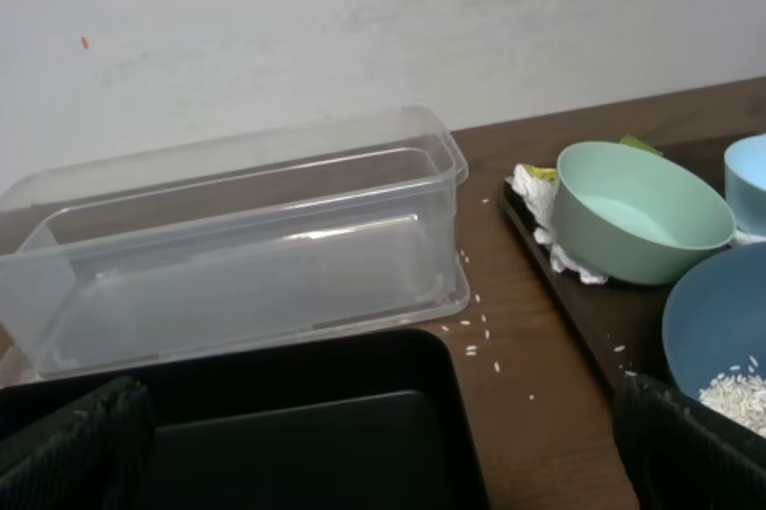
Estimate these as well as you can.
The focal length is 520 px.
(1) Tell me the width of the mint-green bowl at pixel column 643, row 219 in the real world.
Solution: 0.108 m
